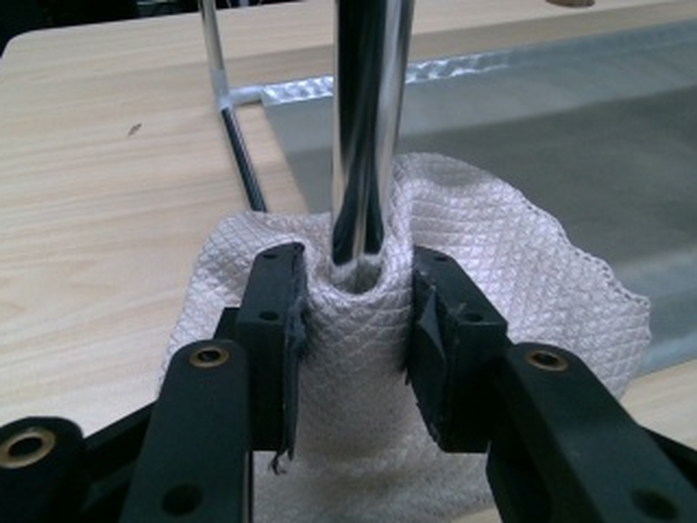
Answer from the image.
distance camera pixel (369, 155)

roughly 86 mm

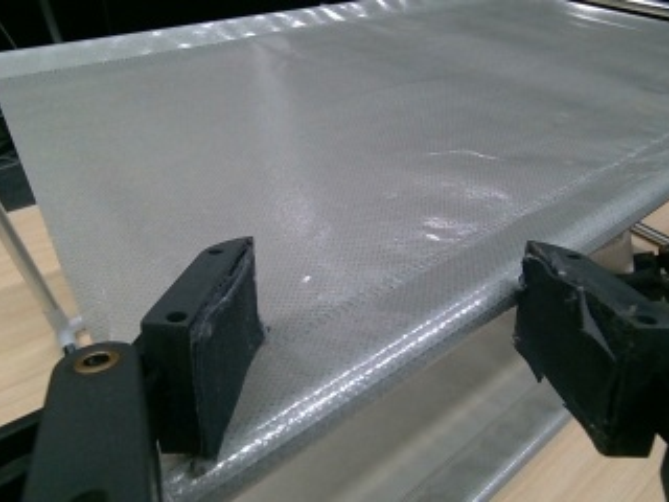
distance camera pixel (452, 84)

roughly 288 mm

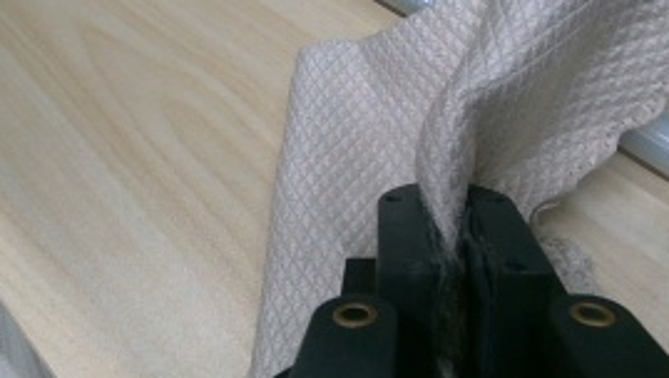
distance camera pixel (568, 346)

roughly 60 mm

